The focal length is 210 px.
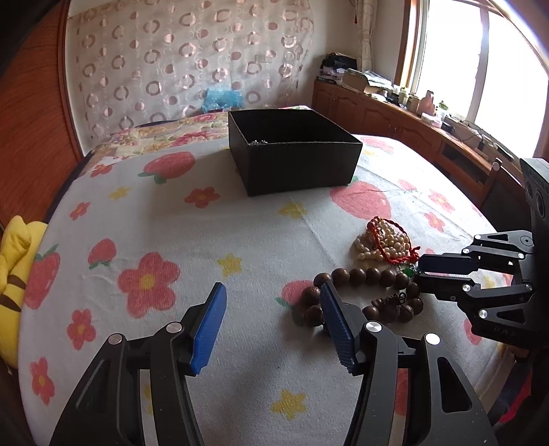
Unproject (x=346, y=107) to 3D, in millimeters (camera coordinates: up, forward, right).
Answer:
(1128, 1573, 648)

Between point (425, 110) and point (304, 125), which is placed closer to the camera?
point (304, 125)

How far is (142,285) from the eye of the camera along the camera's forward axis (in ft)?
0.44

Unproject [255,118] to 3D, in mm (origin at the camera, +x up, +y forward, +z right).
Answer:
(158, 261, -26)

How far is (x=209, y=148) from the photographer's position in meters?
0.28

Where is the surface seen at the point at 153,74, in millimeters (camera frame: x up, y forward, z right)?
(1388, 1225, -1059)

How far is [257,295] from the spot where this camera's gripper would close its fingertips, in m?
0.02

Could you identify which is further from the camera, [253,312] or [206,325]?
[253,312]

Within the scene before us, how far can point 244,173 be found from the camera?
0.20 metres

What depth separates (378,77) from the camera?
127.7 cm

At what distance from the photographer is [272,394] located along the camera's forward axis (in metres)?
0.10

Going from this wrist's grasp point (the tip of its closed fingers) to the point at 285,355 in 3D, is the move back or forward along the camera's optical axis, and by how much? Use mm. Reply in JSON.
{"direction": "back", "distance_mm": 18}

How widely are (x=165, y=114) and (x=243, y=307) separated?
2.09 metres

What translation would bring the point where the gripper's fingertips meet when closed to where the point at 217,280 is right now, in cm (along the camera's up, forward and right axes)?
(0.1, 1.4, -4.0)

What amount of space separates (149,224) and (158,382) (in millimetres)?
164

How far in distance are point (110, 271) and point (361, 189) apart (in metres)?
0.28

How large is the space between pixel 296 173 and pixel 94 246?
8.57 inches

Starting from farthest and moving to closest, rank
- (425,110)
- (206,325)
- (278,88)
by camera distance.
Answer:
(278,88), (425,110), (206,325)

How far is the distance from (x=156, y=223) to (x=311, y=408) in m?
0.19

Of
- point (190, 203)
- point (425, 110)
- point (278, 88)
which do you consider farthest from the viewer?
point (278, 88)

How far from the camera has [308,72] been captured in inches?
67.15

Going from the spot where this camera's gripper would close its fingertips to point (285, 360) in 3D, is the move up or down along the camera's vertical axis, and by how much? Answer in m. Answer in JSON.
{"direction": "down", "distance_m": 0.041}

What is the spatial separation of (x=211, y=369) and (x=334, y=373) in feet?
0.24

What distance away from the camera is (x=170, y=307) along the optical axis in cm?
12.6

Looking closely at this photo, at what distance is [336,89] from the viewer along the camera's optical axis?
1.59m

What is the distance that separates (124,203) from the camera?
19.4 centimetres

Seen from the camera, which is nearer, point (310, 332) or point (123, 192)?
point (310, 332)
